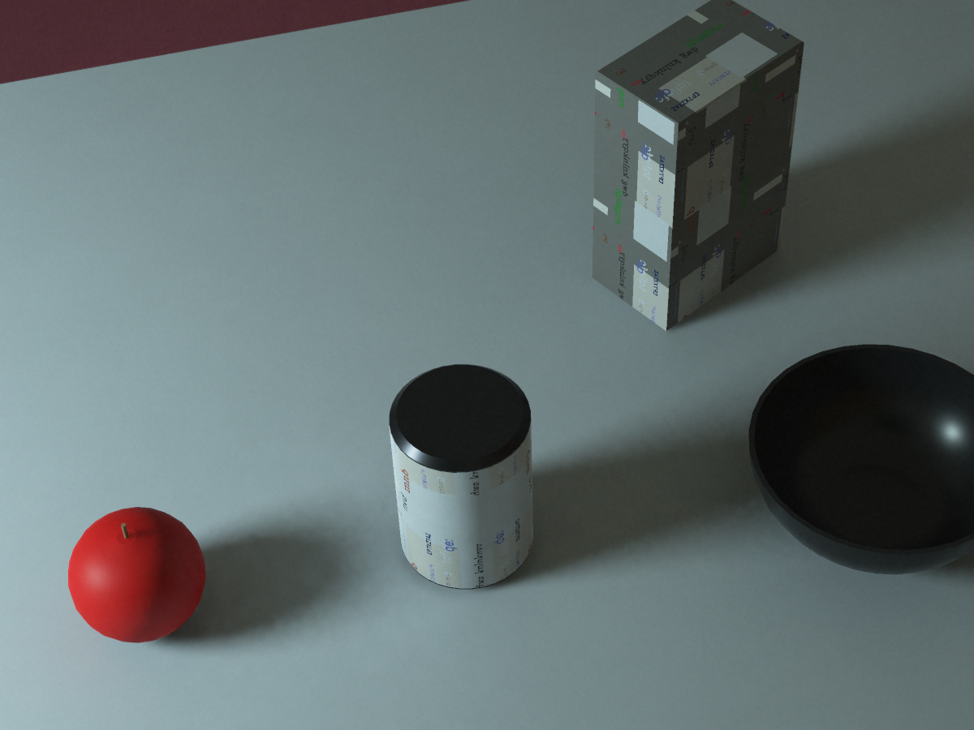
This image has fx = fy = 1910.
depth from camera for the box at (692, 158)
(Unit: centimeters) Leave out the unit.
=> 108.2
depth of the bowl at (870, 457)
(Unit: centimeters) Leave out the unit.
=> 109.7
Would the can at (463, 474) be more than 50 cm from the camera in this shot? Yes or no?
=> yes
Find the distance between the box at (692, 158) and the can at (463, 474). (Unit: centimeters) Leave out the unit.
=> 24.3
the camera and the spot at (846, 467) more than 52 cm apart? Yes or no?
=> yes
